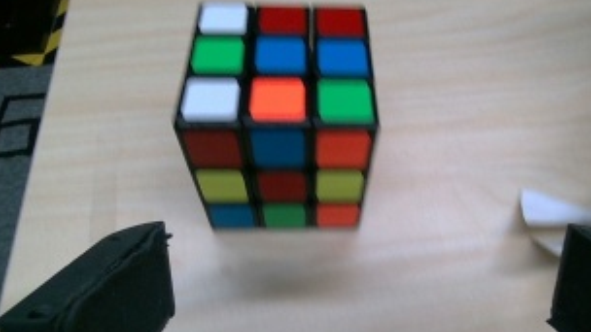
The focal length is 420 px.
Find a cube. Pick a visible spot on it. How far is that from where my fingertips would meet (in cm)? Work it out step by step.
Where the fingertips would meet: at (360, 247), depth ≈ 11.4 cm
Cube: at (277, 117), depth ≈ 11.4 cm
Ahead = object depth − fingertip depth = 11.4 − 11.4 = 0.0 cm
Right of the fingertips ≈ -2.2 cm
Down from the fingertips ≈ -3.5 cm
Straight-line distance = √(ahead² + right² + down²) = √(0.0² + (-2.2)² + (-3.5)²) = 4.1 cm
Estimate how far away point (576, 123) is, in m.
0.20
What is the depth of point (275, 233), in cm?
16.0
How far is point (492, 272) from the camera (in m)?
0.15
